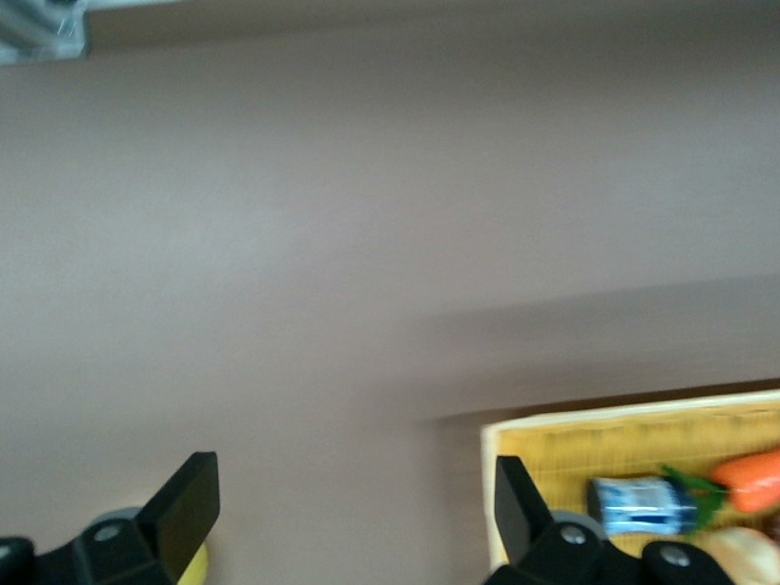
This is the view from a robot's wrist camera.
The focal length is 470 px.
the yellow basket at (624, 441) along-axis offset from fingertips ... 10.0 in.
Up/down (gripper camera) from the gripper's centerline to the carrot ... Down.
jaw tips to the carrot forward along the approach axis ... 9.0 in.
